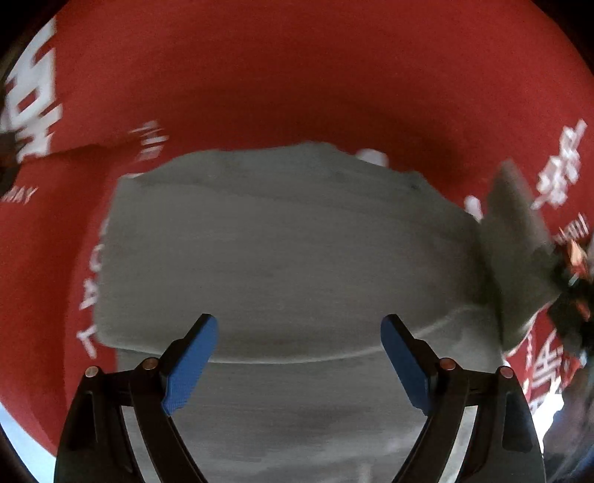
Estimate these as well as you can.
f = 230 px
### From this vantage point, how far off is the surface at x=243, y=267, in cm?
Approximately 16.2 cm.

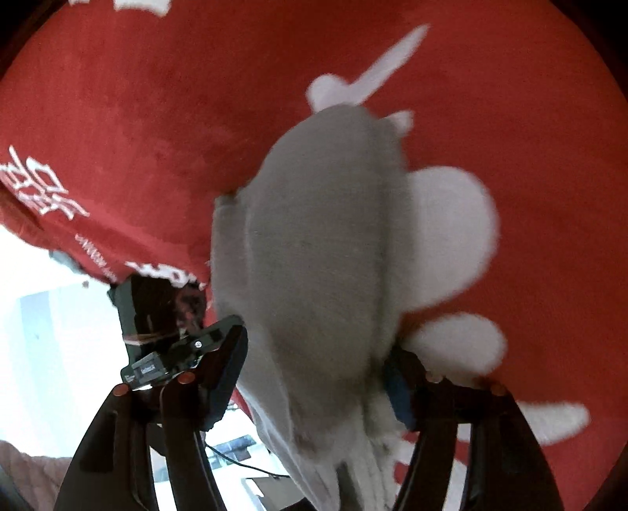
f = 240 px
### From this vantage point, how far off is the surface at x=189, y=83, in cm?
Approximately 10.8 cm.

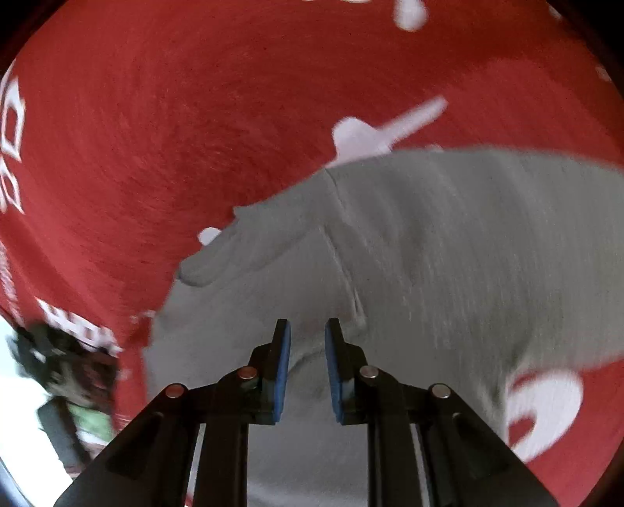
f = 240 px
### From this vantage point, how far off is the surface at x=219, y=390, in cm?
Approximately 6.8 cm.

